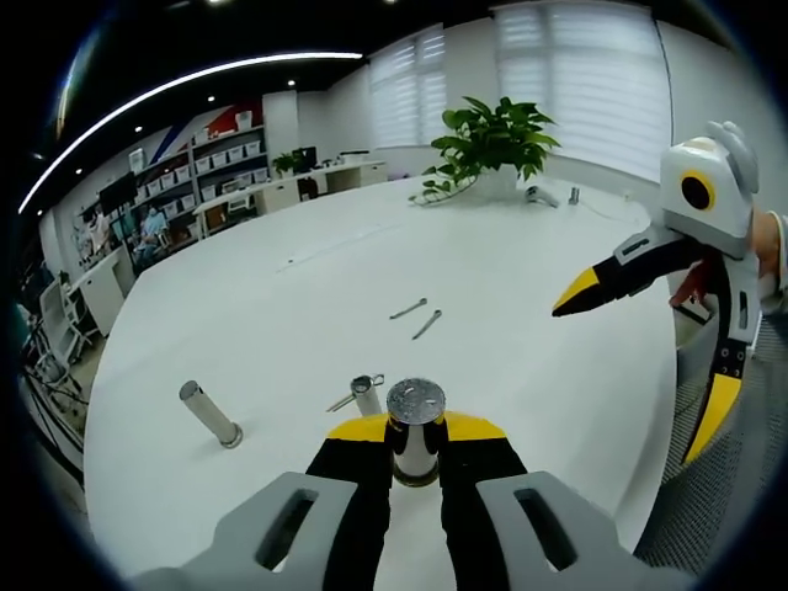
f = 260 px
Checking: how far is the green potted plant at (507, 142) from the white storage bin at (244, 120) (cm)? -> 495.6
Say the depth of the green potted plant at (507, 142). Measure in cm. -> 62.9
